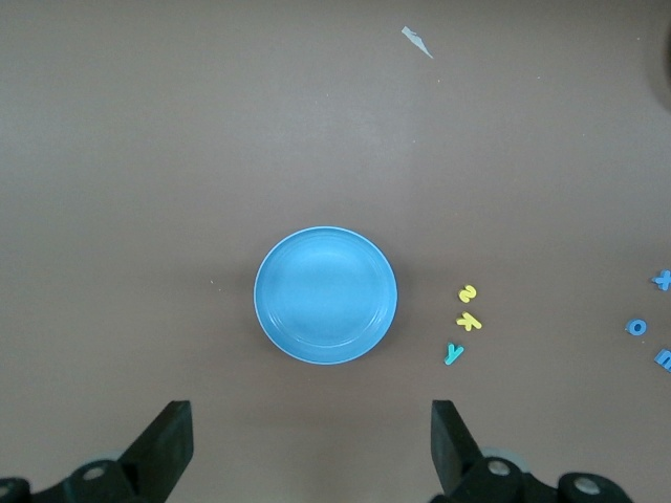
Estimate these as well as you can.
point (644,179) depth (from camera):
0.567 m
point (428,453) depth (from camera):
0.628 m
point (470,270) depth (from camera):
0.585 m
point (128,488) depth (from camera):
0.098 m
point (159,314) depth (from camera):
0.590 m
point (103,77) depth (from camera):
0.537 m
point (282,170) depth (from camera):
0.559 m
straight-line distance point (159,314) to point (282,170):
0.276 m
